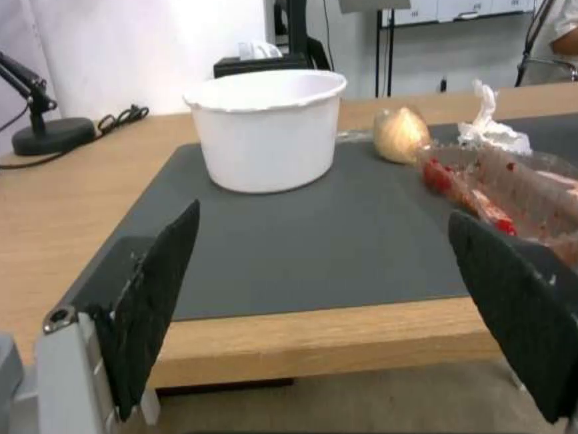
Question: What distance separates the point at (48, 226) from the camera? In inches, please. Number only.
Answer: 16.7

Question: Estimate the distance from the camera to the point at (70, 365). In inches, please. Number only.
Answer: 2.7

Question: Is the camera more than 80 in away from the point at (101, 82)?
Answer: no

